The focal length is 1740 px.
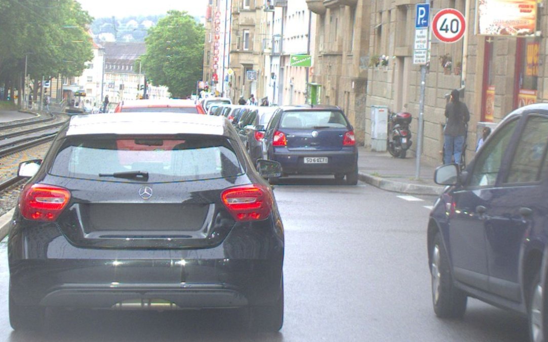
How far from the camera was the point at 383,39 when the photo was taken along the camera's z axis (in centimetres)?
5963

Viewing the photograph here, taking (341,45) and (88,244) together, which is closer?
(88,244)

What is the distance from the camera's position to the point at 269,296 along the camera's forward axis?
1036 cm

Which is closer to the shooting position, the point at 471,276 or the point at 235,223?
the point at 235,223

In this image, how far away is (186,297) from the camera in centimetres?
1034

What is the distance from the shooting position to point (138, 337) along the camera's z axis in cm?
1055

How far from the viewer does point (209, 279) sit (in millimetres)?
10402

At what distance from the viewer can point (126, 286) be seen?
10363mm

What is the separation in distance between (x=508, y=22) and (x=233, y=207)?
2071cm

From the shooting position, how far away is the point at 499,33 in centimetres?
3054

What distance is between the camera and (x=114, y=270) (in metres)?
10.4

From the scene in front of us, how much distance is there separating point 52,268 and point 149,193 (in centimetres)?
74

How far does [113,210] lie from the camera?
34.3ft

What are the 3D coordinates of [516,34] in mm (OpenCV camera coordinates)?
(4782, -2683, 34480)

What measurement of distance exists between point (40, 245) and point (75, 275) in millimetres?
286

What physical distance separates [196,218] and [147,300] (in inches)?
22.5

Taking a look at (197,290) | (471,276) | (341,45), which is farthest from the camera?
(341,45)

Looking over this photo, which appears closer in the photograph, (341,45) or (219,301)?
(219,301)

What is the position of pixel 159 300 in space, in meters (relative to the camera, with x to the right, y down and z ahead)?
(-0.69, 0.77, 10.39)

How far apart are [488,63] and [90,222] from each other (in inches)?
1093

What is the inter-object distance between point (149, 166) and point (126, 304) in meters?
0.84

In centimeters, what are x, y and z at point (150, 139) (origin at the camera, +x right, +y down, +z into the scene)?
(-75, -19, 1056)

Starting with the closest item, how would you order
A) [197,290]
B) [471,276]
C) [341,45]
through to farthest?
[197,290] → [471,276] → [341,45]
